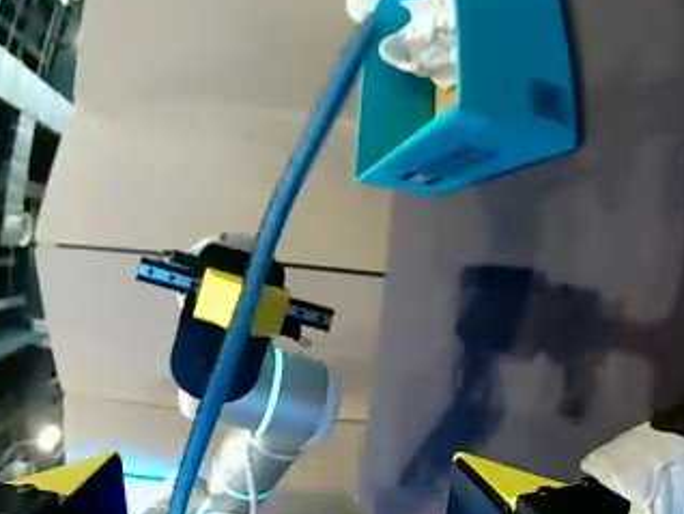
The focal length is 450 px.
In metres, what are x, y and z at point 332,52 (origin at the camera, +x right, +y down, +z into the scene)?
(-0.022, -0.865, 1.782)

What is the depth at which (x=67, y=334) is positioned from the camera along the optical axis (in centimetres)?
164.0

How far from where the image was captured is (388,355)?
0.896 meters

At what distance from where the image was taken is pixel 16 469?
16.226 feet

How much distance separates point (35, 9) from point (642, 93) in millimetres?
6626

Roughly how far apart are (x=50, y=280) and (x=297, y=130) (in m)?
1.178

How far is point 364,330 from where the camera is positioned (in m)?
1.792

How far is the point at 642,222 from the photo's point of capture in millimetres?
318

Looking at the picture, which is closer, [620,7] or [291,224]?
[620,7]

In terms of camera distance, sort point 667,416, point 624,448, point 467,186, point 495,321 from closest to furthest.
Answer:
1. point 624,448
2. point 667,416
3. point 495,321
4. point 467,186

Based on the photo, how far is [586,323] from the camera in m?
0.375

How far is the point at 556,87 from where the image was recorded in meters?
0.399

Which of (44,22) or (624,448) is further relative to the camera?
(44,22)

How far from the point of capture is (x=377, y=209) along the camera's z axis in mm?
1817

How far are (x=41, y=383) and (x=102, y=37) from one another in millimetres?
5980

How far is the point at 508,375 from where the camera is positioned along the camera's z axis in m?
0.487

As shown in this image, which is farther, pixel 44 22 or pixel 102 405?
pixel 44 22

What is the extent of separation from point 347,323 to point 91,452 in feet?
4.427

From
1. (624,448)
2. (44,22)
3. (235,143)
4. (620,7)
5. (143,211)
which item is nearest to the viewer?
(624,448)

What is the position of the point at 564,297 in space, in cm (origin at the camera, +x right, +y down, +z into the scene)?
(22.2, 3.6, 41.2)

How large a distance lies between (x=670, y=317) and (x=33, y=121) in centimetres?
694.3

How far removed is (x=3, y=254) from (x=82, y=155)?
520.4 cm

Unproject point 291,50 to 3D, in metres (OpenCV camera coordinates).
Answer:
(-0.190, -0.865, 1.747)
